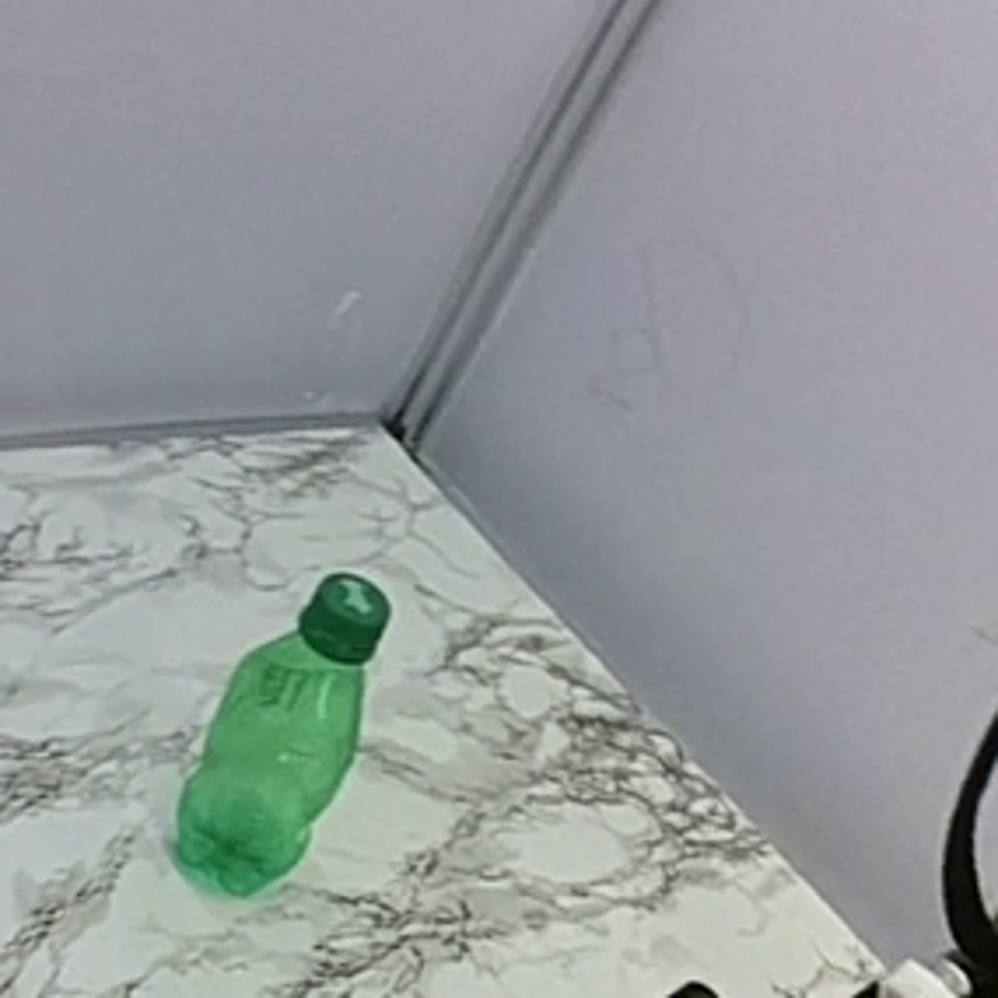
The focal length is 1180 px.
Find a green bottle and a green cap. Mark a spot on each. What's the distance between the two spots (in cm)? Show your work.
Green bottle: at (288, 723), depth ~ 45.0 cm
Green cap: at (348, 614), depth ~ 43.0 cm
Gap across the image ~ 5.1 cm
Depth gap = 45.0 - 43.0 = 2.0 cm
Straight-line distance = sqrt(gap across the image**2 + depth gap**2) = sqrt(5.1**2 + 2.0**2) = 5.5 cm
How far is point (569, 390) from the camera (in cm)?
86.5
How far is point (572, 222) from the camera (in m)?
0.844
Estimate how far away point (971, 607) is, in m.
0.680
